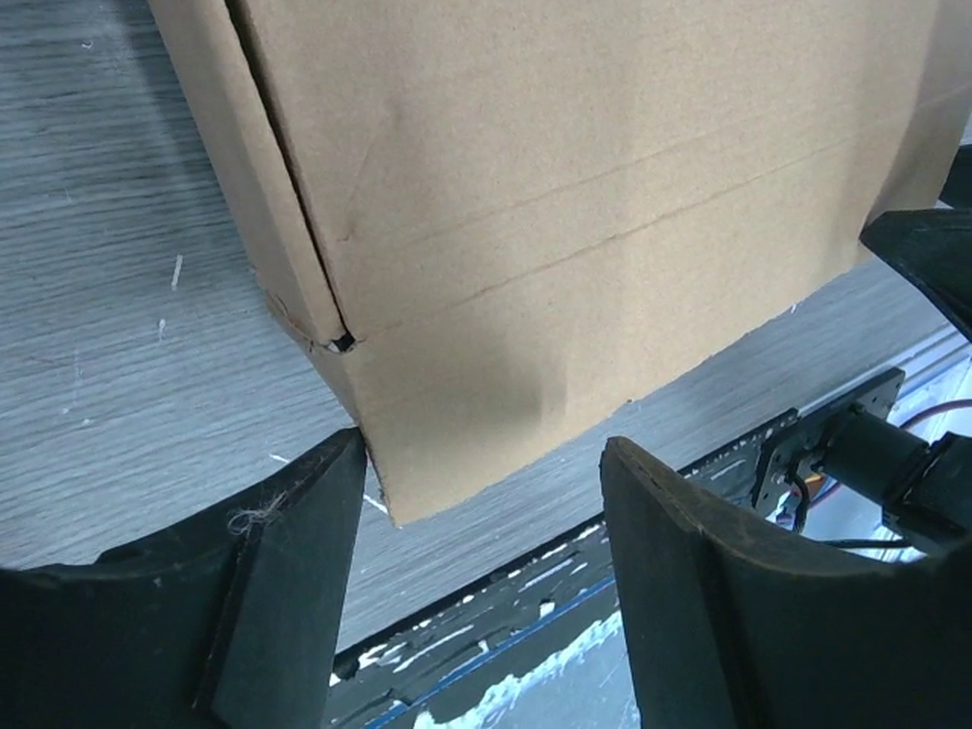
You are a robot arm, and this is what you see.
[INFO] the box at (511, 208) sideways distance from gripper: Right by 0.3 inches
